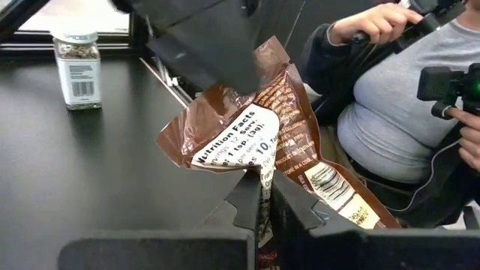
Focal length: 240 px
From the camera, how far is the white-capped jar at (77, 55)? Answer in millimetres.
It's about 282 millimetres away.
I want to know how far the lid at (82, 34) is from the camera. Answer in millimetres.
It's roughly 276 millimetres from the lens.
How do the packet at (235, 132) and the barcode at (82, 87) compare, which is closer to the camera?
That would be the packet.
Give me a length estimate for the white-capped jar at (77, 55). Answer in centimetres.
Looks like 10.0 centimetres.
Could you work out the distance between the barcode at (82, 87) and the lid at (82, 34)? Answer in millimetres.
About 66 millimetres apart.
